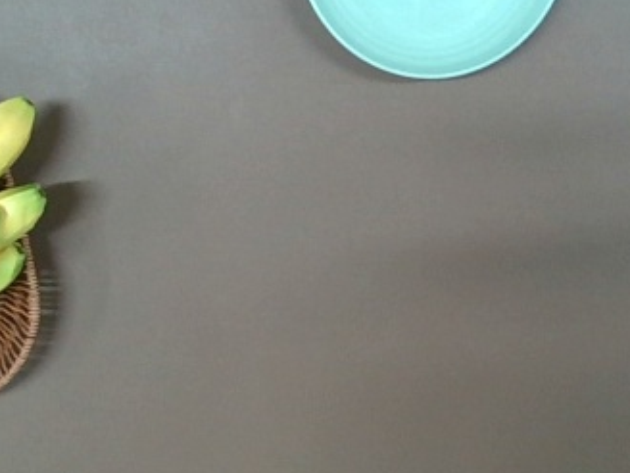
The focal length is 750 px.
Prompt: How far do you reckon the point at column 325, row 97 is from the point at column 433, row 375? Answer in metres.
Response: 0.251

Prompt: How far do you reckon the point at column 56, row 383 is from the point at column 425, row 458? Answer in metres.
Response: 0.326

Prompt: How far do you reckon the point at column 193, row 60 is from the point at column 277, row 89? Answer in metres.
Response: 0.068

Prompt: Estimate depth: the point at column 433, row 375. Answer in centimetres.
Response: 63.4

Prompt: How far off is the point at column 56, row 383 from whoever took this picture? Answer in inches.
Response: 25.2

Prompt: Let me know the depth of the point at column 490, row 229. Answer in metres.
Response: 0.605

